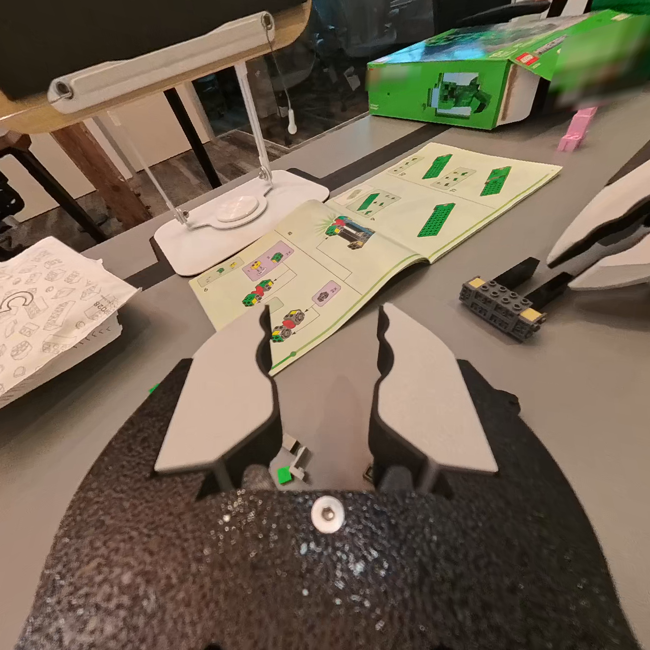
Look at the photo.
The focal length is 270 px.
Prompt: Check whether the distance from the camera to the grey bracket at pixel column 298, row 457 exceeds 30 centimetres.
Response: no

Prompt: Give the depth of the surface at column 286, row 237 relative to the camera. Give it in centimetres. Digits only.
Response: 31.2

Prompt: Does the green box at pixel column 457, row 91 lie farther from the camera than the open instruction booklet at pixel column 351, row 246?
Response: yes

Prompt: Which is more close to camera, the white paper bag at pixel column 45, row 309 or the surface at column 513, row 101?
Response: white paper bag at pixel column 45, row 309

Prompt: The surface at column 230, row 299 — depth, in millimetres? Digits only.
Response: 276

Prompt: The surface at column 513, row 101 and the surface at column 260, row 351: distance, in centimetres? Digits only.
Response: 48.8

